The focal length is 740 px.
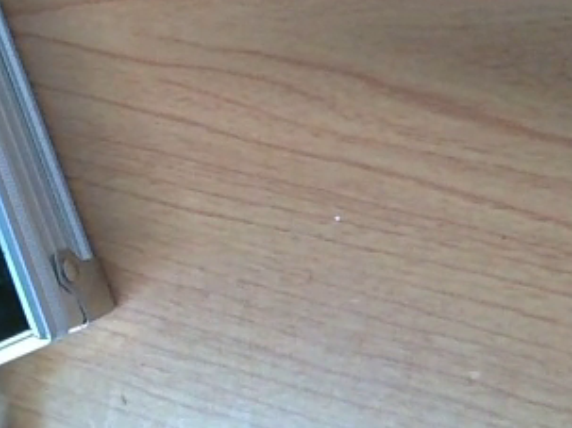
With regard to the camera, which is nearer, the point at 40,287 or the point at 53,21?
the point at 40,287

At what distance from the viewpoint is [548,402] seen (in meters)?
0.169

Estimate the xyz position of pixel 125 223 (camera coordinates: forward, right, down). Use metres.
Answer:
(0.194, -0.042, 0.002)

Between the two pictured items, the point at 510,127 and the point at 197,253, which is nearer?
the point at 510,127

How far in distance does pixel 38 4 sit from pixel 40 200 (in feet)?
0.185

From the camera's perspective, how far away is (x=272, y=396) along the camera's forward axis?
187mm

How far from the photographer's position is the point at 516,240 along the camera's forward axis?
0.168 meters

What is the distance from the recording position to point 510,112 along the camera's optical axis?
16.5 centimetres

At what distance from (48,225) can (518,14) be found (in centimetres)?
12.1

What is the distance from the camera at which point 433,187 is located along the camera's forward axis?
17.2 cm

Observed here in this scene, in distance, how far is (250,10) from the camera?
0.589 feet

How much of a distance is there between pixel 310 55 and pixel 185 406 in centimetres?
9.5

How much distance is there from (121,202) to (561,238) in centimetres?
10.8

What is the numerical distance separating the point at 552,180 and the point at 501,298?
1.13 inches

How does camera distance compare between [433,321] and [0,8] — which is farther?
[0,8]

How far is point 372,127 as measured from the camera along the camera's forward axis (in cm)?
17.4

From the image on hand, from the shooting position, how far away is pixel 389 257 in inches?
6.93

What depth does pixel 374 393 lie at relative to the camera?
0.180 meters

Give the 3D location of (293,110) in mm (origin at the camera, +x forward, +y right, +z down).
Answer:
(179, 2, -25)

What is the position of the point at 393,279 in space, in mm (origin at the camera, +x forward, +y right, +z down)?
(176, 25, 15)

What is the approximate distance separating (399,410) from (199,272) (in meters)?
0.059
